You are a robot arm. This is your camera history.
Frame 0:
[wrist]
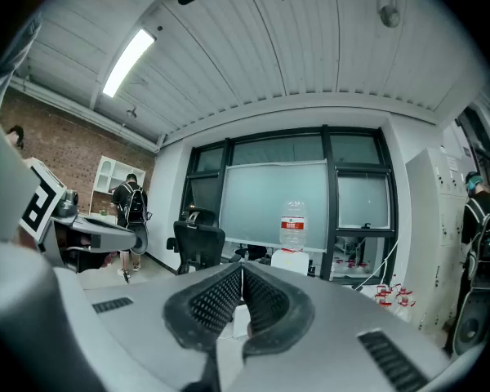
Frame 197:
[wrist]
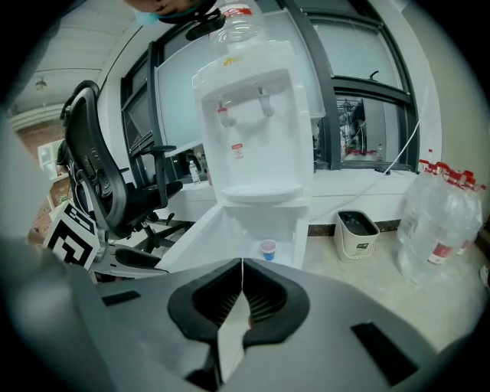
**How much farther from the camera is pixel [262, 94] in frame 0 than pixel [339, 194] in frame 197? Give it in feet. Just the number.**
3.1

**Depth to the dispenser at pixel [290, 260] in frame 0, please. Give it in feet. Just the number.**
2.8

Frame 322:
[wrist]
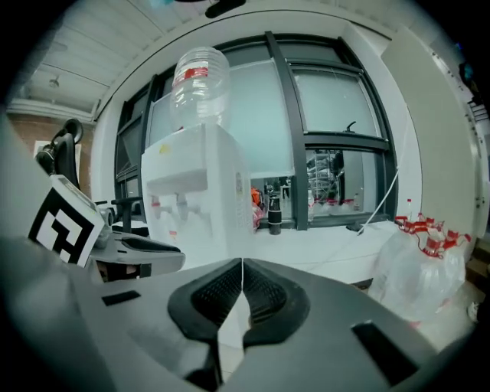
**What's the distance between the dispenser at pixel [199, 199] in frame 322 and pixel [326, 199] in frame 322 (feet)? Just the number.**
3.8

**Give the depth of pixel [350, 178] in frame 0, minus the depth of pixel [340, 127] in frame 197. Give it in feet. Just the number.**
2.4

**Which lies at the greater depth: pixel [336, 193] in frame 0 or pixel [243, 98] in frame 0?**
pixel [243, 98] in frame 0

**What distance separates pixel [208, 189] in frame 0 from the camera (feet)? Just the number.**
7.3

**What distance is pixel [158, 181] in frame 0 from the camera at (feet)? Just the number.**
7.8

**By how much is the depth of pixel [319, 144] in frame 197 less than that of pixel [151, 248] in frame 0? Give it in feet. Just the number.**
4.4

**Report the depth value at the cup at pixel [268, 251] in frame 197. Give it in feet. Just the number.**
1.6

